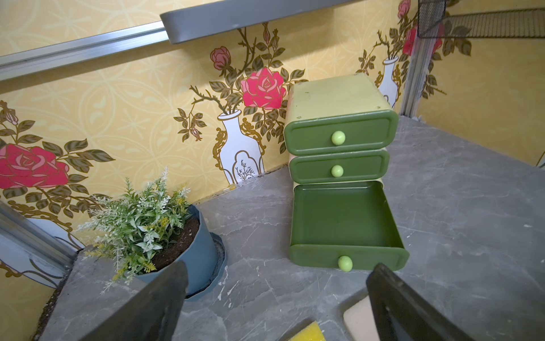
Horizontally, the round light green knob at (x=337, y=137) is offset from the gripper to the right.
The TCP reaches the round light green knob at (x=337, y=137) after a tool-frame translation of 11.3 cm right, 2.3 cm down and 25.8 cm forward.
